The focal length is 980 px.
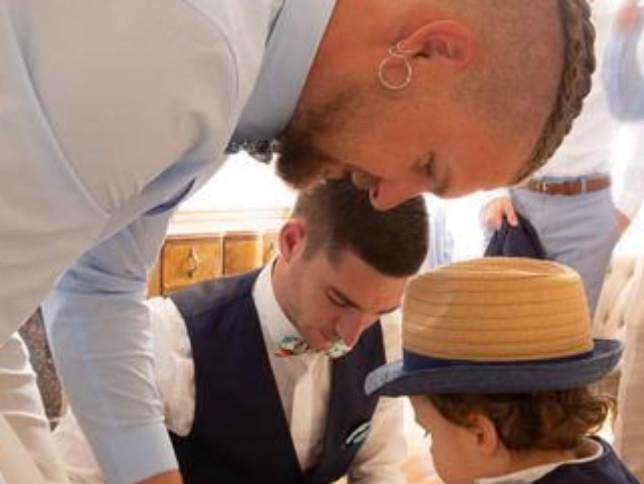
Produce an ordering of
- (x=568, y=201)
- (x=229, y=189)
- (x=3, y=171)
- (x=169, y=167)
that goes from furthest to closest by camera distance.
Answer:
1. (x=229, y=189)
2. (x=568, y=201)
3. (x=169, y=167)
4. (x=3, y=171)

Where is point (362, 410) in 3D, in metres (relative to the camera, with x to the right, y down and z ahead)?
(0.07, 0.29, 1.66)

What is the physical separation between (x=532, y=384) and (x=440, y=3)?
427 mm

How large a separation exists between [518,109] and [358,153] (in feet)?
0.53

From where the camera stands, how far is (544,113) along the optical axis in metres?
0.99

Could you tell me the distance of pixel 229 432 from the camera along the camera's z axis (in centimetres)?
158

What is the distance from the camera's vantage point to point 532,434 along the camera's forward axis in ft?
3.64

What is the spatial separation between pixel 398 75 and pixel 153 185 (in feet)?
0.81

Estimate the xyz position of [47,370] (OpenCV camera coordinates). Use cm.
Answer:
(-85, 40, 302)

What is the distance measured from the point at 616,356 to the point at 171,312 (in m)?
0.79

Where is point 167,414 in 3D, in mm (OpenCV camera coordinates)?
(-251, 281, 1584)

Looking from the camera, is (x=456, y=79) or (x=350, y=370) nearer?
(x=456, y=79)

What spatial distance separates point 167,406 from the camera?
158cm

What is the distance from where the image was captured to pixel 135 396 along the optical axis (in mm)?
1239

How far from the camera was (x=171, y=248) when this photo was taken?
11.8 feet

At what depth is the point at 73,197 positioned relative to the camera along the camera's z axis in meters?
0.73

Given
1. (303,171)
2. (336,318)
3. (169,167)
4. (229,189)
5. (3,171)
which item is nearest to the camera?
(3,171)

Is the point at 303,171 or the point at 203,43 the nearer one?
the point at 203,43

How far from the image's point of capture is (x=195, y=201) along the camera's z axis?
3.99 metres

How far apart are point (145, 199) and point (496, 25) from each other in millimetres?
368

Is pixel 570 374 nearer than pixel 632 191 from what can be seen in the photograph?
Yes

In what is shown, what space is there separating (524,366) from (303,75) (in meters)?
0.41

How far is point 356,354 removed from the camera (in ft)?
5.51
